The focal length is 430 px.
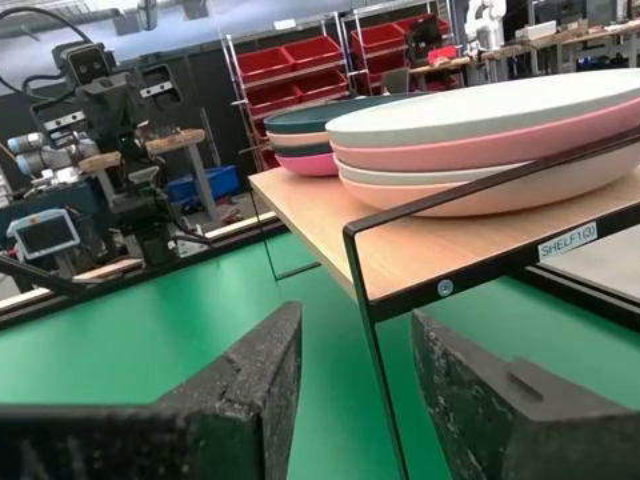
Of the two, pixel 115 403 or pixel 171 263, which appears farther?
pixel 171 263

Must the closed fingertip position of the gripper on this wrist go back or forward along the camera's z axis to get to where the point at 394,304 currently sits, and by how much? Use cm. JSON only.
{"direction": "forward", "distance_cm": 7.7}

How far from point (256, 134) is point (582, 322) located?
3706 mm

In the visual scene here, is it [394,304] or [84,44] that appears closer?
[394,304]

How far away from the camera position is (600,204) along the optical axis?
0.712 ft

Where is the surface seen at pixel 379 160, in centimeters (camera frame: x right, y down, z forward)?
(3.3, -4.4, 24.1)

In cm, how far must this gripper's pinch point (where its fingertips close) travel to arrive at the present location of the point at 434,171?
13.8

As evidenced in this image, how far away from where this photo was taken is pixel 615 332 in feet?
1.131

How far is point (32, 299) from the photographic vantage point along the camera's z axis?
69.0cm

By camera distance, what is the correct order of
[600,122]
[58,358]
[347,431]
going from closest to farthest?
[600,122] < [347,431] < [58,358]

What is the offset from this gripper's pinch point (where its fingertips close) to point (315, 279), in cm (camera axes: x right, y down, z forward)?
(-1.4, 3.2, 44.9)

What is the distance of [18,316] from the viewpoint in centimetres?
64.5

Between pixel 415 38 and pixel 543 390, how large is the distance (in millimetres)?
4338

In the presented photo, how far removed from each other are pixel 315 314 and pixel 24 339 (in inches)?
16.86

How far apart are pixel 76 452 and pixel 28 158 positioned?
2.691 metres

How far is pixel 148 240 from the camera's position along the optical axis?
69.9 centimetres

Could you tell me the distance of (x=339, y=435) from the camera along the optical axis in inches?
12.15

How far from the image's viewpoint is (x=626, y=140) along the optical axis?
20.9cm

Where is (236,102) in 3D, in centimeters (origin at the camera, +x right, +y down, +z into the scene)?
(-74.0, -121.9, 379.9)

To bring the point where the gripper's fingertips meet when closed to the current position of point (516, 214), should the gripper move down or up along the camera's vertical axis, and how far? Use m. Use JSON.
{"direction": "up", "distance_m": 0.033}

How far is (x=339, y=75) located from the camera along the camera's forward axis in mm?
4037

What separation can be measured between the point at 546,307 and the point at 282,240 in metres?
0.429

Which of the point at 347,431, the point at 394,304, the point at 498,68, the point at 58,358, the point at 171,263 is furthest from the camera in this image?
the point at 498,68

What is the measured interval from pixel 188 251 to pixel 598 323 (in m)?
0.584

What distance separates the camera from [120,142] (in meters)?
0.601

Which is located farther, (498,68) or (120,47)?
(120,47)

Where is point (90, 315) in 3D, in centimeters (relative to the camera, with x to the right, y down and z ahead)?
(-33.3, 10.9, 61.2)
